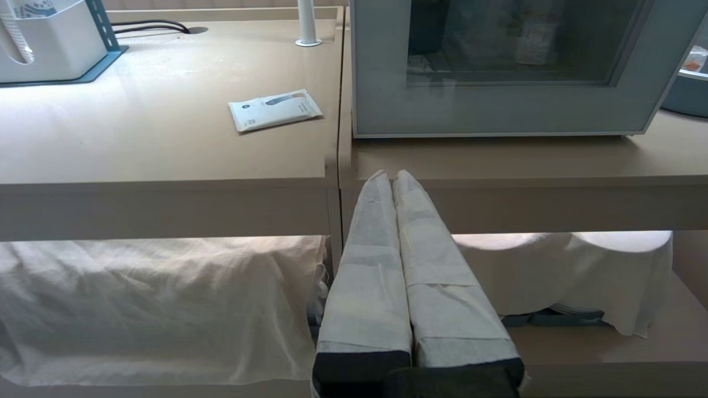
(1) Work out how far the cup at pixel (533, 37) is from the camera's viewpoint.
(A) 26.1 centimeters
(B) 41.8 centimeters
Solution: (B)
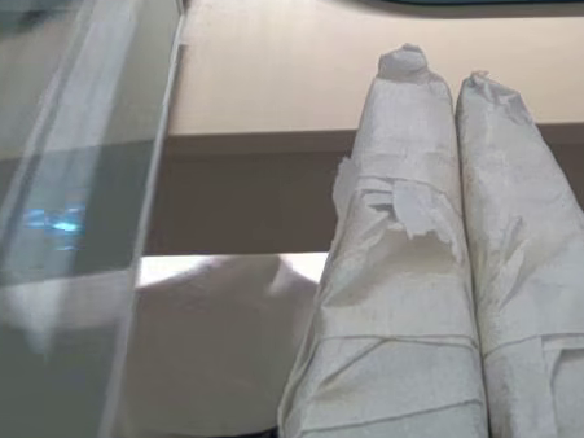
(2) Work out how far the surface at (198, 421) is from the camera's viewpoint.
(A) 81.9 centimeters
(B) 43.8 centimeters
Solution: (A)
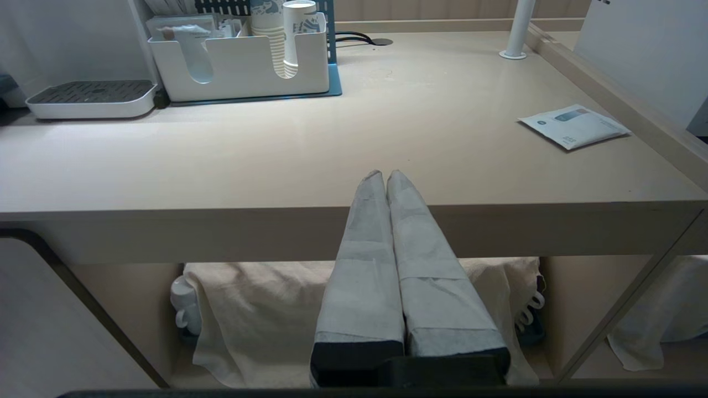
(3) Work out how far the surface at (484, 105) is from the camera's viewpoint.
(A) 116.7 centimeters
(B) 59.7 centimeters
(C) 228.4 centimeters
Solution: (B)
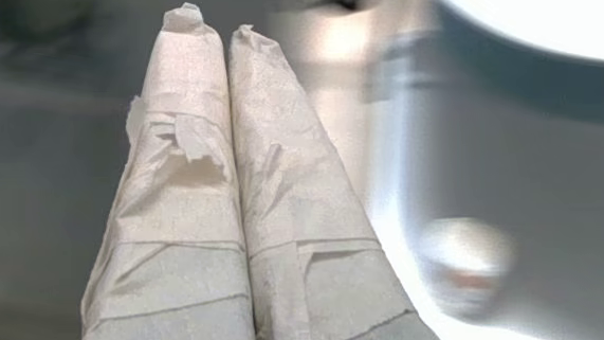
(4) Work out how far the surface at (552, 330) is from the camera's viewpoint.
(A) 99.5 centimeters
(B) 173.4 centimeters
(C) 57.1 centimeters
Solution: (C)
